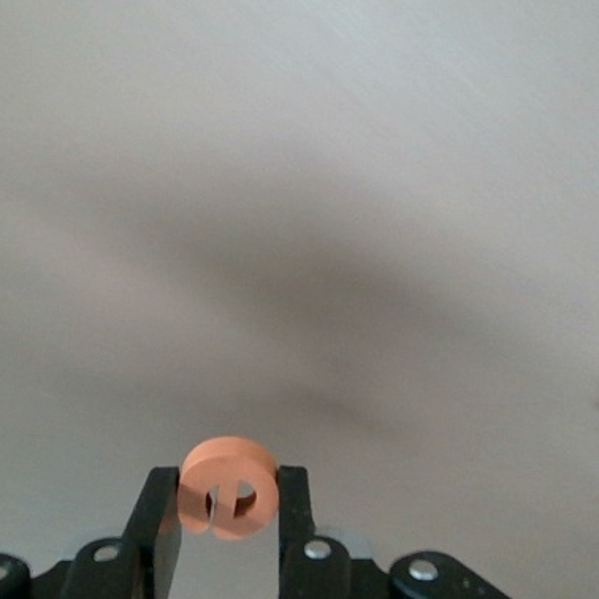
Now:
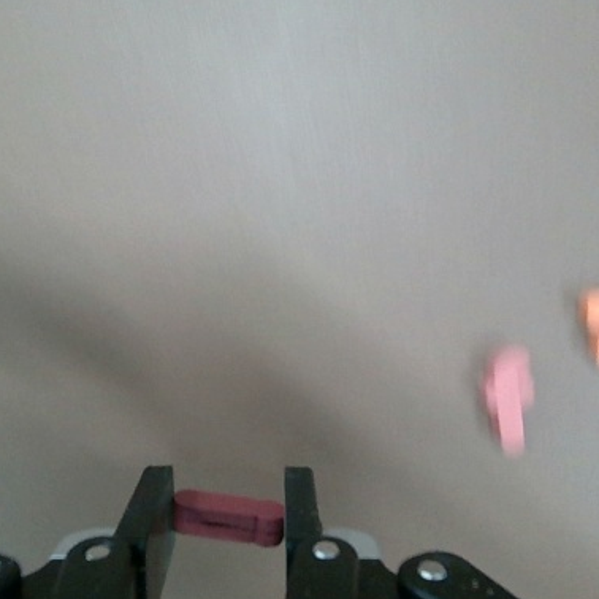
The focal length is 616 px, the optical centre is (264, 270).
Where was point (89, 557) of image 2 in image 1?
on the gripper
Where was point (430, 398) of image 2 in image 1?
[569, 425]
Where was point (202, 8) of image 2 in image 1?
[328, 140]
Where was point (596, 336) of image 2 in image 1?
out of view
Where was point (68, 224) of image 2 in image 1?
[247, 331]
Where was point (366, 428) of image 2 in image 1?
[516, 454]
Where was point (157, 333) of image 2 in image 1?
[332, 404]
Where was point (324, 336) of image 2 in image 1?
[470, 388]
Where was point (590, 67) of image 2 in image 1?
out of view
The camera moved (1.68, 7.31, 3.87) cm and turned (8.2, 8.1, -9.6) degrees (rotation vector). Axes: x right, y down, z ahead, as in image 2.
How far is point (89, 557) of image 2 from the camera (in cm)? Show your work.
Match in image 1: it moves with the camera, so can't triangulate
Depth by eye ≈ 11.5 cm
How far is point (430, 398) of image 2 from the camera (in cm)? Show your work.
Match in image 1: (569, 425)
Lens distortion: small
With the camera's turn undone = (569, 425) rotated by (-8.2, -8.1, 9.6) degrees = (443, 553)
Disparity in y = 553 − 398 = 155 px
Pixels from centre = 553 − 270 = 283 px
Depth = (focal length × move down − pixels from centre × move ahead) / disparity = (616 × 7.31 − 283 × 3.87) / 155 = (4502.96 − 1095.21) / 155 = 3407.75 / 155 = 22.0 cm
